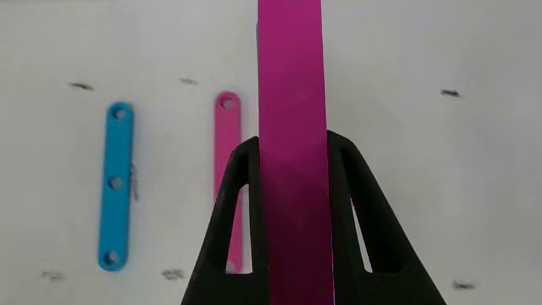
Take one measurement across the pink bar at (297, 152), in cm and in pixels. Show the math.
True span ~ 2.1 cm
Edges: (260, 154), (328, 151)
Apparent span = sqrt((328 - 260)**2 + (154 - 151)**2) = 68 px
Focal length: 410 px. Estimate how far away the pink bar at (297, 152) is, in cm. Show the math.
Distance from the camera = focal length * true span / apparent span = 410 * 2.1 / 68 = 12.7 cm
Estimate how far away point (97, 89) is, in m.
0.30
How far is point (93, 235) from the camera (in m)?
0.27
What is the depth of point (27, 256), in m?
0.27
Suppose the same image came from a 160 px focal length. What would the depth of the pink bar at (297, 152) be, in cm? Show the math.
Distance from the camera = focal length * true span / apparent span = 160 * 2.1 / 68 = 4.9 cm
